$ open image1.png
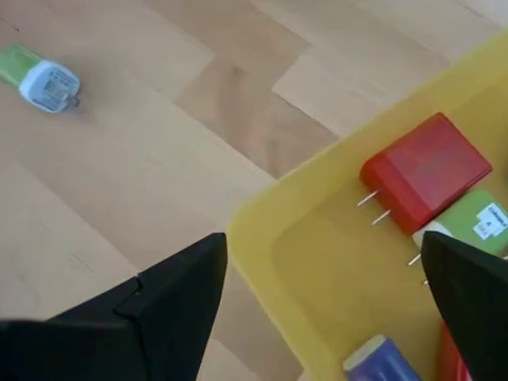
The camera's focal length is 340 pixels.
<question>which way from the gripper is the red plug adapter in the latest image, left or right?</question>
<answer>Right</answer>
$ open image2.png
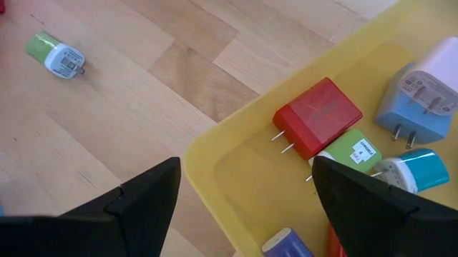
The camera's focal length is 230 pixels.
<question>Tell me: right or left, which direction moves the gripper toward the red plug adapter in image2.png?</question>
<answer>Right</answer>
